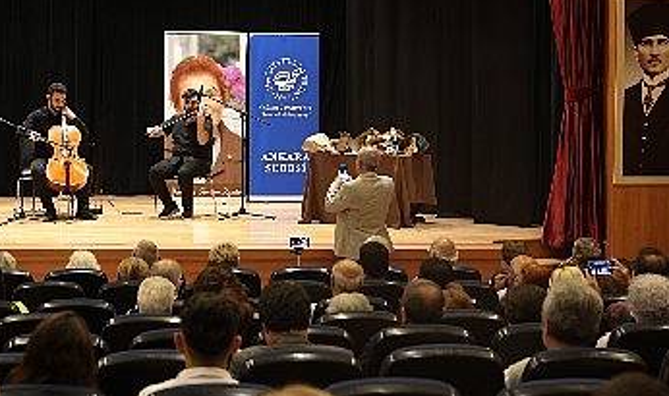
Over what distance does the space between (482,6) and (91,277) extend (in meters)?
8.46

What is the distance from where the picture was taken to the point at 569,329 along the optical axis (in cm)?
572

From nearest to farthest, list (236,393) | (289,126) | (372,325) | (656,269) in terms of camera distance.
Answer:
(236,393), (372,325), (656,269), (289,126)

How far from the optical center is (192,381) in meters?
4.87

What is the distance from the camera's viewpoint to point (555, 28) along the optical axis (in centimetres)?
1371

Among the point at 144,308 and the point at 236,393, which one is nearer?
the point at 236,393

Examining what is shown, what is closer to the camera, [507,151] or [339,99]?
[507,151]

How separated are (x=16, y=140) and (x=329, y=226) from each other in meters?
7.64

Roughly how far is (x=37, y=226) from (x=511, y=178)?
488cm

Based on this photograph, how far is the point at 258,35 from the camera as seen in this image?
2004 cm

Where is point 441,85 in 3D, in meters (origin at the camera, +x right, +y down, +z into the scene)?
(1.24, -1.30, 18.22)

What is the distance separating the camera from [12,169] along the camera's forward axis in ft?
72.0

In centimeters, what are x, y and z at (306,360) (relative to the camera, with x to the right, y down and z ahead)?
(-9, 53, 510)

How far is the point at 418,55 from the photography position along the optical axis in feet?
61.2

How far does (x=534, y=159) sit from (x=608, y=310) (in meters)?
9.11

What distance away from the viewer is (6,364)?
5189mm

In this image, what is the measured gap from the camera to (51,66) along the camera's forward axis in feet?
72.5

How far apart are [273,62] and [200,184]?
202cm

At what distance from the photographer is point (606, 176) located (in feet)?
43.9

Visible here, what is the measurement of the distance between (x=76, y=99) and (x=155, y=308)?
15483 millimetres

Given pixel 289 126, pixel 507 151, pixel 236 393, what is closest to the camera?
pixel 236 393

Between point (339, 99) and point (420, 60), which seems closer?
point (420, 60)

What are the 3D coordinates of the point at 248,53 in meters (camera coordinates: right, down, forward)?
(-1.10, -1.85, 19.94)
